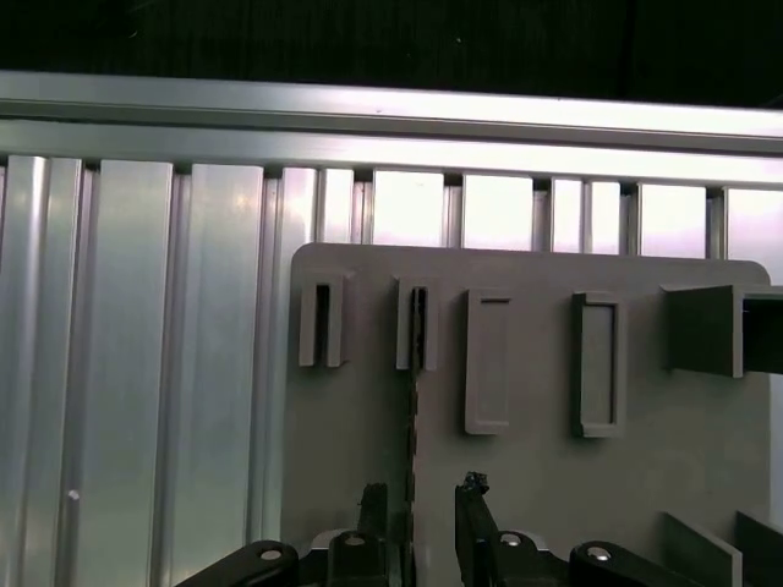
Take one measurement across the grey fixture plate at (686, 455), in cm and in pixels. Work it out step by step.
Physical span ≈ 20.6 cm
Edge pixels: (287, 411), (768, 431)
Span in the image = √((768 - 287)² + (431 - 411)²) = 481 px
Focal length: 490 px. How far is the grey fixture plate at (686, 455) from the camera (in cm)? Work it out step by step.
Depth = focal length · physical span / span in the image = 490 · 20.6 / 481 = 21.0 cm
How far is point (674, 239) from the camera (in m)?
0.21
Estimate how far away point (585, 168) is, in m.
0.21
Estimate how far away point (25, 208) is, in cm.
20.6
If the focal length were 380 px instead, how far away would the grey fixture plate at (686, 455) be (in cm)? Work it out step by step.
Depth = focal length · physical span / span in the image = 380 · 20.6 / 481 = 16.3 cm
